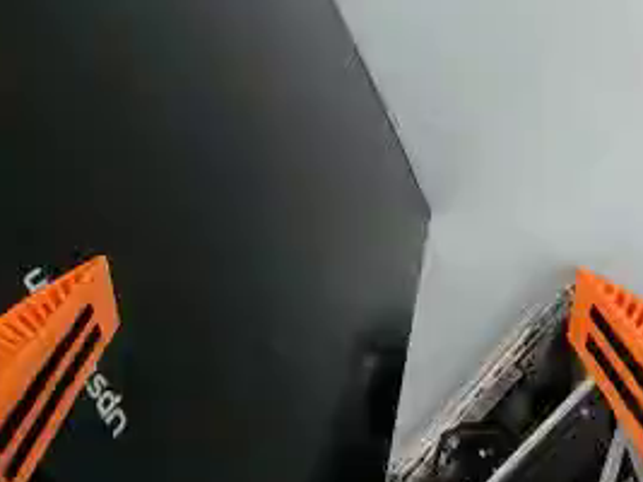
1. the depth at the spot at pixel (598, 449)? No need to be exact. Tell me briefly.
Looks like 673 mm.
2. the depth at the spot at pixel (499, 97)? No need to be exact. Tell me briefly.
Looks like 844 mm.
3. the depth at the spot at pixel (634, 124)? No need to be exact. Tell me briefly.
Looks like 810 mm.
